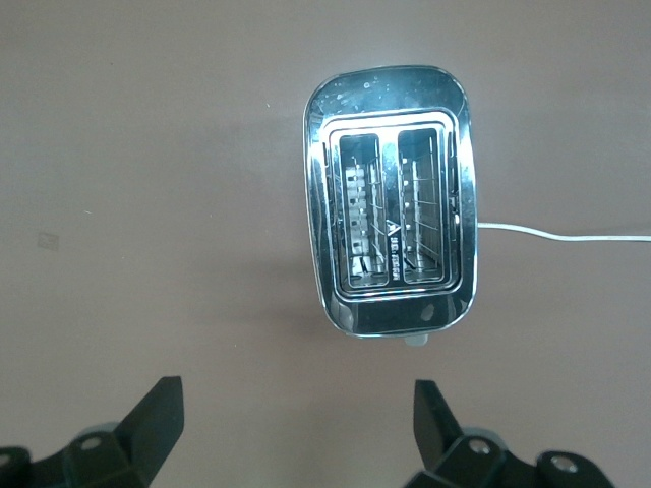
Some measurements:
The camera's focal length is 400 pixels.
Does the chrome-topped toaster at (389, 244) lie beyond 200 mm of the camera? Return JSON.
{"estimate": true}
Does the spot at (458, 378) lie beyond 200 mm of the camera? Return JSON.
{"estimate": true}
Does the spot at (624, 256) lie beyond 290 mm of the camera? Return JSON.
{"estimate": true}
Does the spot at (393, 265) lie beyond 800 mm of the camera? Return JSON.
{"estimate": false}
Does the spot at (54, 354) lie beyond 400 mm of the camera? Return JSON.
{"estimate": true}
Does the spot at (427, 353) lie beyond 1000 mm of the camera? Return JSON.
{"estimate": false}
